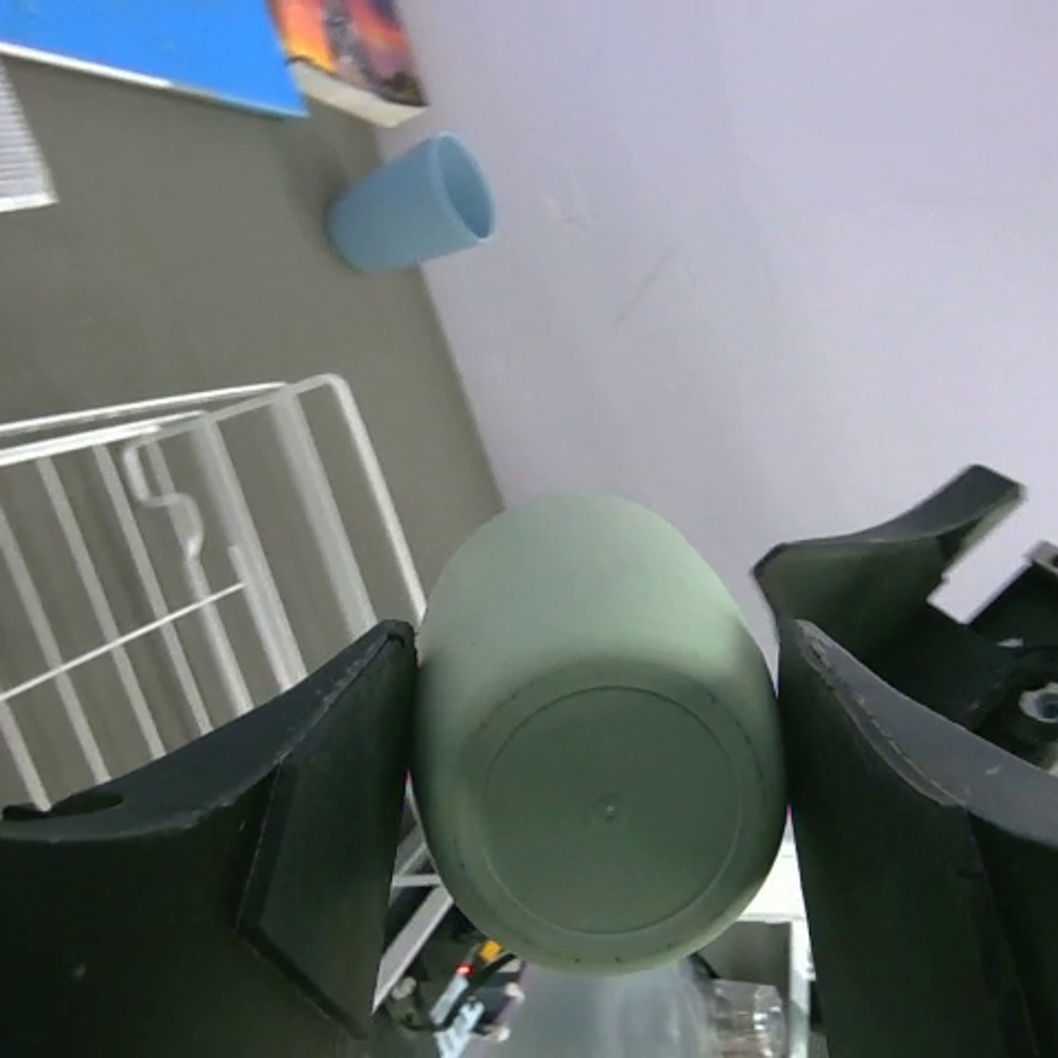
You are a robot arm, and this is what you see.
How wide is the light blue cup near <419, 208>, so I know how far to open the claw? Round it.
Around 7 cm
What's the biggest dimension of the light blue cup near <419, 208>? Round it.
Around 12 cm
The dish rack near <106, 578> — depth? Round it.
Around 41 cm
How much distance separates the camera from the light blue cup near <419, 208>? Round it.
Around 59 cm
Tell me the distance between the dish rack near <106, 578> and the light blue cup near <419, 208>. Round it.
Around 32 cm
